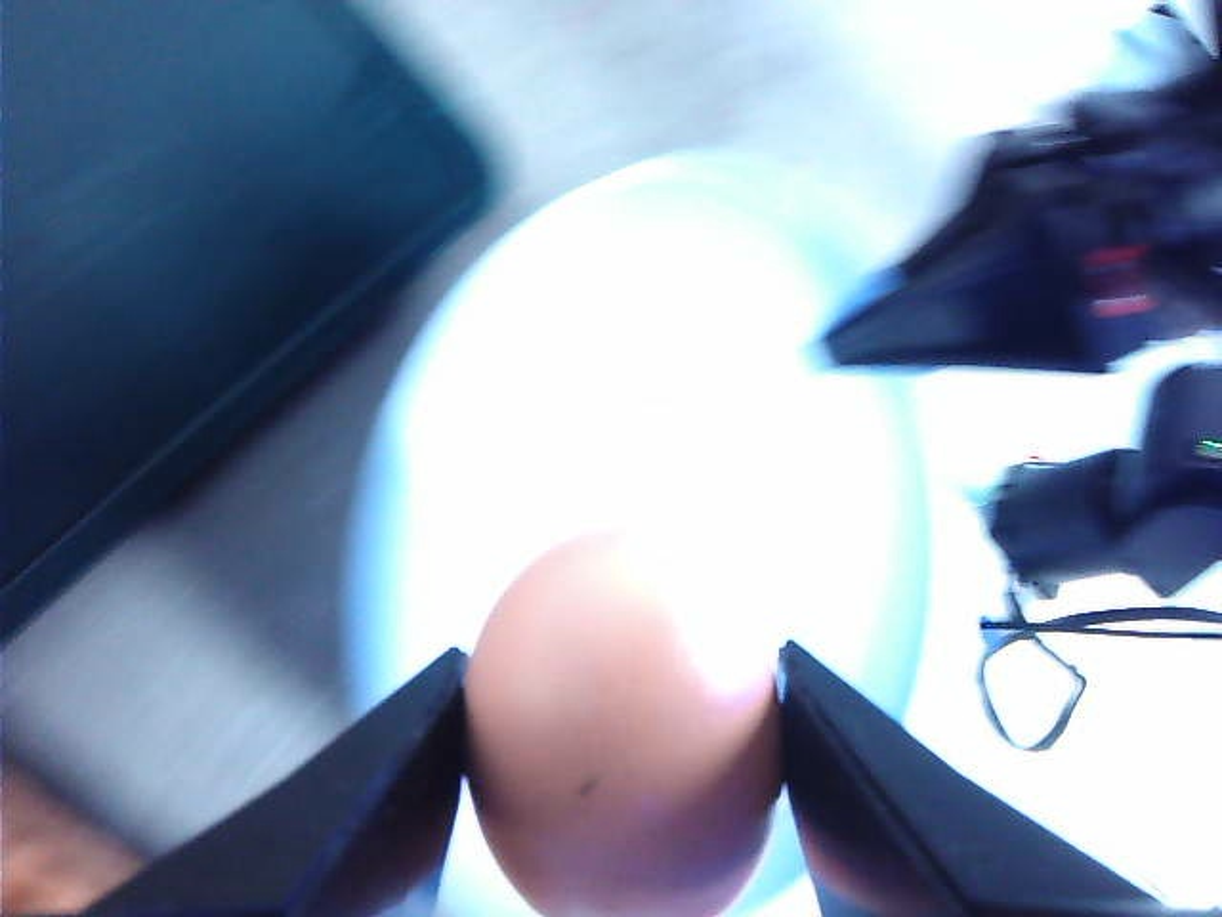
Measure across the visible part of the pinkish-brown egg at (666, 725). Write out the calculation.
Real span: about 3.8 cm
Edges: (468, 725), (778, 725)
Span in pixels = 778 - 468 = 310 px
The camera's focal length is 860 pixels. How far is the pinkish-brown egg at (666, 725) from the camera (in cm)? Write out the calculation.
Depth = focal length * real span / span in pixels = 860 * 3.8 / 310 = 10.5 cm
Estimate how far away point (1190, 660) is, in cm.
51.4
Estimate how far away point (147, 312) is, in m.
0.267
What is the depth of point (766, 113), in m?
0.448
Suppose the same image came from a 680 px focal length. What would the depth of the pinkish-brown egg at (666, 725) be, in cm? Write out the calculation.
Depth = focal length * real span / span in pixels = 680 * 3.8 / 310 = 8.3 cm
